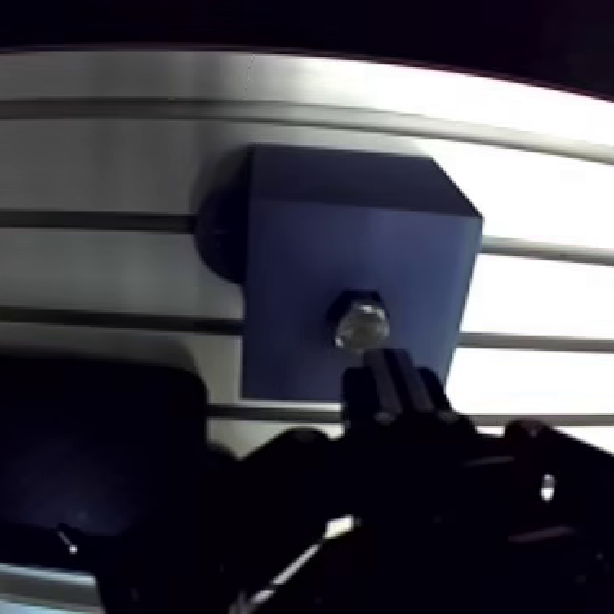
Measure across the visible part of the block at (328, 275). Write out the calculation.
True size ~ 7.2 cm
Opposite edges: (245, 271), (467, 282)
Apparent size = sqrt((467 - 245)**2 + (282 - 271)**2) = 222 px
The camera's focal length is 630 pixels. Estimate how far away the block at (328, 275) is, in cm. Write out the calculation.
Distance = focal length * true size / apparent size = 630 * 7.2 / 222 = 20.4 cm
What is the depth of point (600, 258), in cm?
27.6
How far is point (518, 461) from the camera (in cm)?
11.4
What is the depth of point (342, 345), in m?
0.202
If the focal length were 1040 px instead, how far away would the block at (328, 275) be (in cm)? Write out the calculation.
Distance = focal length * true size / apparent size = 1040 * 7.2 / 222 = 33.7 cm
